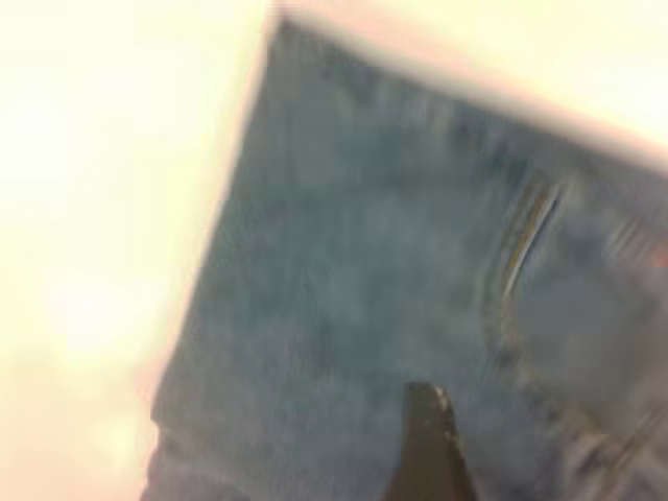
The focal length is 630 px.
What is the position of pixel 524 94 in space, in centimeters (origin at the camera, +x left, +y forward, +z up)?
(-8.3, 27.2, 6.9)

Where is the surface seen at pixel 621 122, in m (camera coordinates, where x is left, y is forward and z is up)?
(-0.125, 0.274, 0.057)

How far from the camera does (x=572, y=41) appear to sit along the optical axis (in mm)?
270

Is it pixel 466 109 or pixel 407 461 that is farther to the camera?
pixel 466 109

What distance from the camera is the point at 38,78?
0.28 metres

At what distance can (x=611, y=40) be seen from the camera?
0.27m

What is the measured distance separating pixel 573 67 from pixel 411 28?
70mm

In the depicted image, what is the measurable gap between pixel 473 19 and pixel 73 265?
0.682 feet

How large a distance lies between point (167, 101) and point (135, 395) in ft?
0.44

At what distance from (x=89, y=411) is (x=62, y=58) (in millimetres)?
161

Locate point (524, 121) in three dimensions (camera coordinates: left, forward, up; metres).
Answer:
(-0.084, 0.273, 0.058)

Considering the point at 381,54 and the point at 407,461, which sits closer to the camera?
the point at 407,461

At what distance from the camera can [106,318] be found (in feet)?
0.96

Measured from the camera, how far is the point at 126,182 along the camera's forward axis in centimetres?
28.9

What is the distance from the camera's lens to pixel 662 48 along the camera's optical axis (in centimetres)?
26.9

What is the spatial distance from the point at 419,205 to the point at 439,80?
54 millimetres

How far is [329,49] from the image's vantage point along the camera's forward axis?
0.900 ft

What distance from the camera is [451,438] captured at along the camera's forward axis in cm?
10.2

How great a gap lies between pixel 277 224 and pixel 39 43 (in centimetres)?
13.2

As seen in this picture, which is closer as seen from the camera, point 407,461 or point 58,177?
point 407,461

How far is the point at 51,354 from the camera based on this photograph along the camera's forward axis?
11.69 inches
